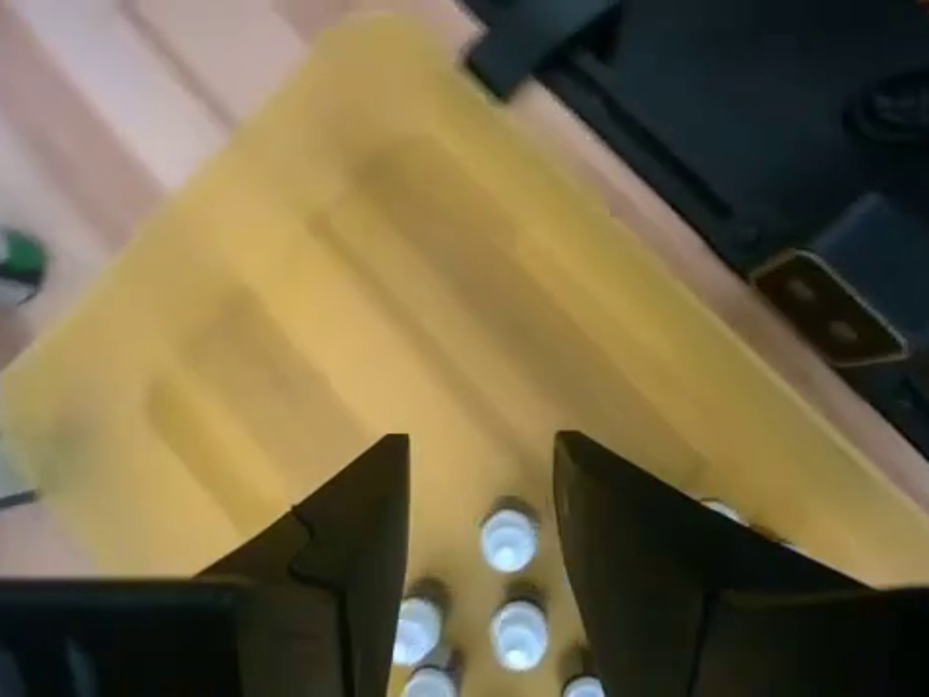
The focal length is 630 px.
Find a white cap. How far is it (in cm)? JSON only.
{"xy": [521, 626], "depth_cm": 19.5}
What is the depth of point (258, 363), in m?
0.257
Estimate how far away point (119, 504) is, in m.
0.266
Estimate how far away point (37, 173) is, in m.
0.282
